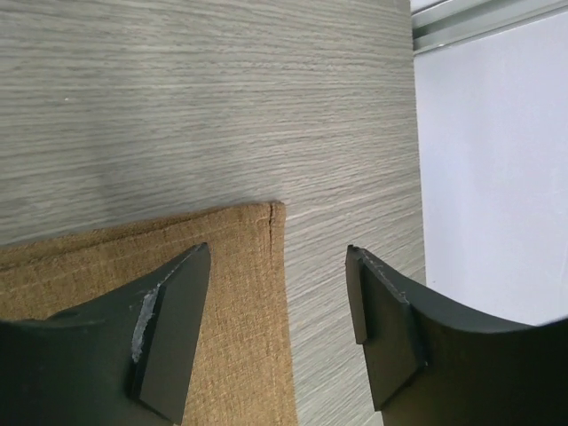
What is the Euclidean distance from the gripper fingertips to the metal frame rail at pixel 479,18? Report lengths in inches.

10.1 inches

